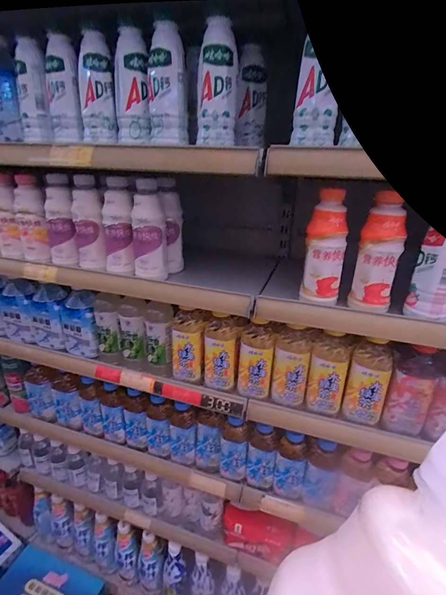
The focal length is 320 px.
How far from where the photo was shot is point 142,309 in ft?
2.285

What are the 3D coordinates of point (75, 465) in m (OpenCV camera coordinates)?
(-0.469, 0.534, 1.014)

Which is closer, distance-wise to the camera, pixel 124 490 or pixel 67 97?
pixel 67 97

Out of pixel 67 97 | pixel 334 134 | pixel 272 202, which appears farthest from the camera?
pixel 272 202

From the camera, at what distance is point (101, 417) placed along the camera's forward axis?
862 millimetres

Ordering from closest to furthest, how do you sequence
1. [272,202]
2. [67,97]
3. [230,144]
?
[230,144] < [67,97] < [272,202]

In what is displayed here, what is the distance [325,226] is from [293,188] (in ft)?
0.961

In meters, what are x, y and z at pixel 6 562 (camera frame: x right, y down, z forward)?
(-0.744, 0.910, 1.094)

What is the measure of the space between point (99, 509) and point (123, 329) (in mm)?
723

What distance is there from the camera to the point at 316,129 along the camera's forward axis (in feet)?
1.491

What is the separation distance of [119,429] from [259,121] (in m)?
0.808

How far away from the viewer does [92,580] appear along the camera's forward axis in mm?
1051

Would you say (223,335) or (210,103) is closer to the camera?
(210,103)

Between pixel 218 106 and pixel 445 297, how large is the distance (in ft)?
1.480

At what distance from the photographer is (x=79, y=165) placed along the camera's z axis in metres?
0.563

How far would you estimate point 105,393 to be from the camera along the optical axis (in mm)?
842

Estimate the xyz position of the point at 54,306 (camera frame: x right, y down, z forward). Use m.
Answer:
(-0.401, 0.022, 0.757)

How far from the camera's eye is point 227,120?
0.497 metres

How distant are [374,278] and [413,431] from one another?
30.7cm

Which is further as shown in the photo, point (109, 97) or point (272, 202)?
point (272, 202)

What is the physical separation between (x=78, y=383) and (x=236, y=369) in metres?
0.469

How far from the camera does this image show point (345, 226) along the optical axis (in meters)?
0.519

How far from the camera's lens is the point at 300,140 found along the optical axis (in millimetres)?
468
